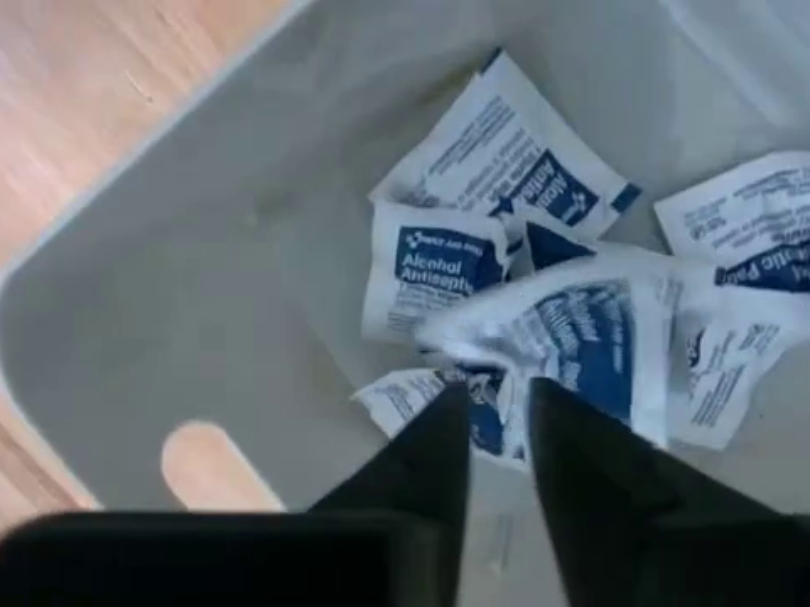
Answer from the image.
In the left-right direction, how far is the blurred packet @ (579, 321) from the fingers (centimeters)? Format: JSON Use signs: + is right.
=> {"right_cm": 2.1}
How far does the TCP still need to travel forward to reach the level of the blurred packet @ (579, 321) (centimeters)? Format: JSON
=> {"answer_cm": 2.4}
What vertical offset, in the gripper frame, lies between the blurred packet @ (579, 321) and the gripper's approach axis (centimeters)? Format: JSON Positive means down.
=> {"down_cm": -0.7}
